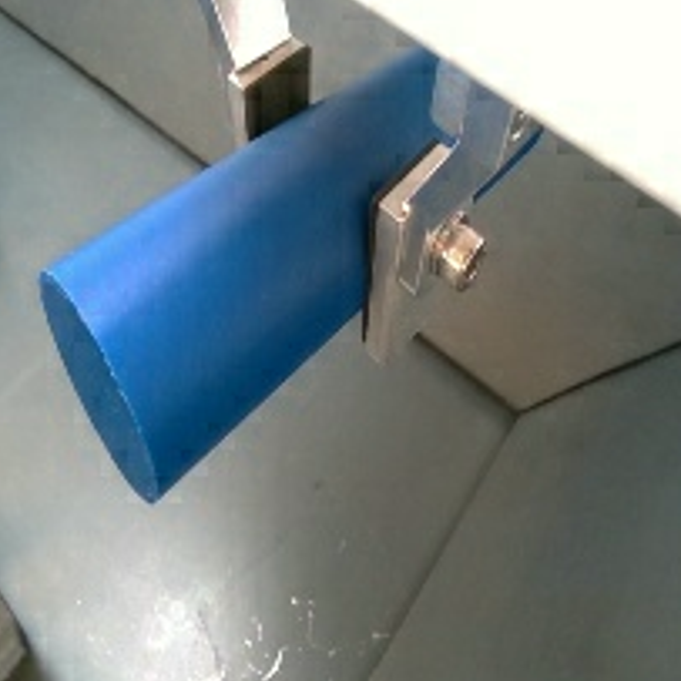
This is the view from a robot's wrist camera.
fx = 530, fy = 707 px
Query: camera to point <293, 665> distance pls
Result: about 24.9 centimetres
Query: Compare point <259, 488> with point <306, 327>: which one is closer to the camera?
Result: point <306, 327>
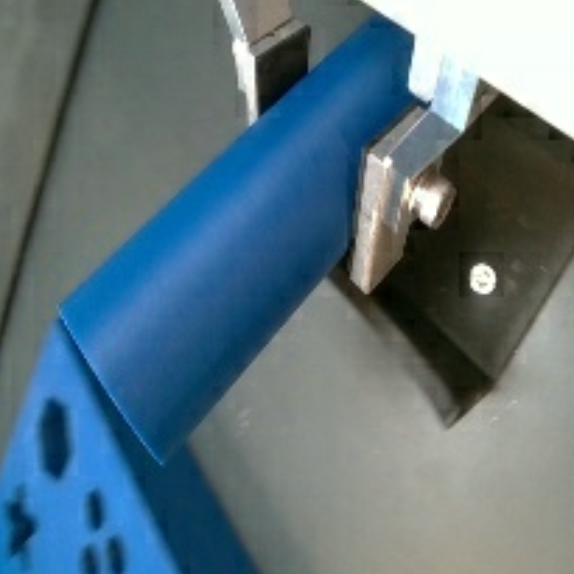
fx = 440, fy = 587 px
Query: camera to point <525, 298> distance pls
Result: about 18.0 centimetres
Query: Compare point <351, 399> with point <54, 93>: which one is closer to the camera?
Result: point <351, 399>
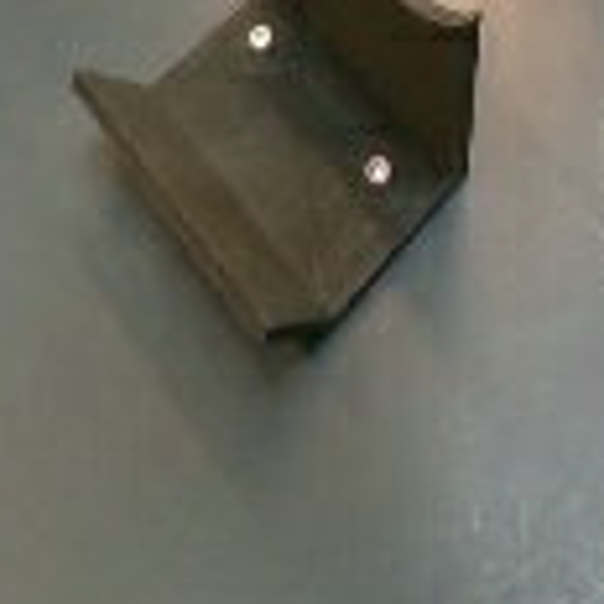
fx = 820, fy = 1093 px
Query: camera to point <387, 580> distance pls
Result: about 28.2 centimetres
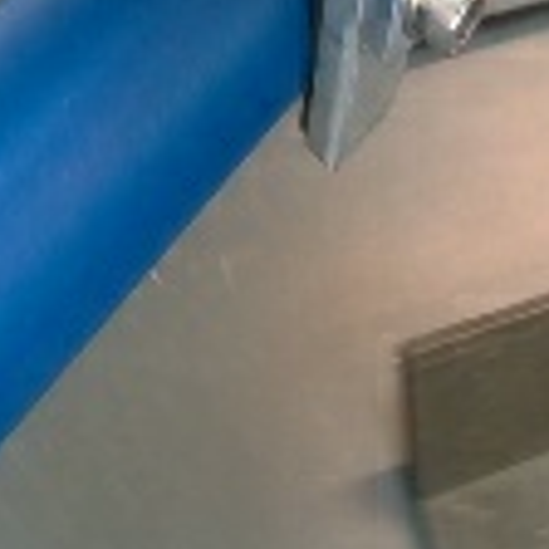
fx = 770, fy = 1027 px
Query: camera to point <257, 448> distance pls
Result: about 27.6 centimetres
